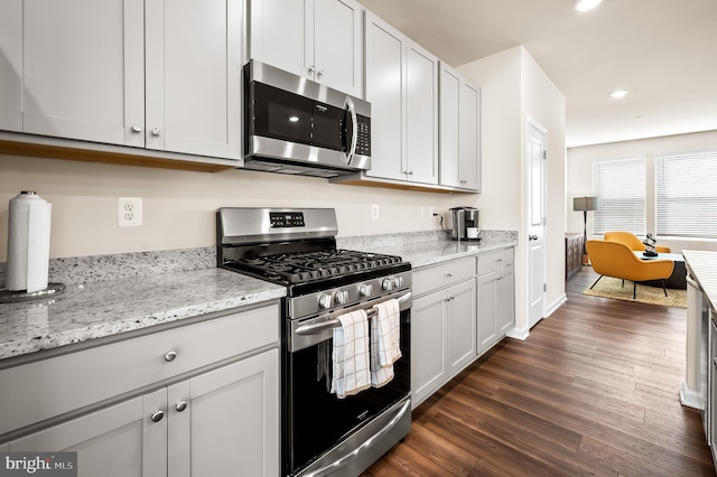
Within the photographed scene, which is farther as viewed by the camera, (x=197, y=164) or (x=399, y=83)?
(x=399, y=83)

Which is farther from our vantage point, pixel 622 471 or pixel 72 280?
pixel 622 471

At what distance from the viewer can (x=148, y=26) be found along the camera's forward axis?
123 cm

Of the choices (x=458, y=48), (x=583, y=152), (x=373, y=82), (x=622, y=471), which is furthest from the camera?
(x=583, y=152)

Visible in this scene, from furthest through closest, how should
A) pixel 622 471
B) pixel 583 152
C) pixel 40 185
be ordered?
1. pixel 583 152
2. pixel 622 471
3. pixel 40 185

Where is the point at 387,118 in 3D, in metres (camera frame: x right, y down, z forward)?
(0.19, -0.81, 2.24)

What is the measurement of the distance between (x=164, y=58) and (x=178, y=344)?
3.48ft

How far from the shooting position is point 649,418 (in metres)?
1.95

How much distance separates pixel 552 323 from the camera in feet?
11.9

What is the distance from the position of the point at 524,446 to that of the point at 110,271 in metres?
2.12

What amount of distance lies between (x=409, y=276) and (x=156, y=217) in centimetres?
126

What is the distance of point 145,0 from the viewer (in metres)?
1.22

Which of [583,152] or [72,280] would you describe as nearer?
[72,280]

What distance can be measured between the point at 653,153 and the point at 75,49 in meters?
9.19

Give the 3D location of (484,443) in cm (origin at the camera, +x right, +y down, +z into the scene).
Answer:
(65, 107, 173)

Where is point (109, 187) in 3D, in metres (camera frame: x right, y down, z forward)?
(-1.05, -0.21, 1.40)

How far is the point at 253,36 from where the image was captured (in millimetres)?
1522

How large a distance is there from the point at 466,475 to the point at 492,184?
2.58 meters

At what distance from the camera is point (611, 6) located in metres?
2.53

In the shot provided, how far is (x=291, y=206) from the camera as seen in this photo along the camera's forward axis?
2.07 meters

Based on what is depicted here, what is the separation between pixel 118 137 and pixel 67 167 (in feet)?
1.09

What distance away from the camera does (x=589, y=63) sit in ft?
11.5

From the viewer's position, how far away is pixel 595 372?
2520 millimetres
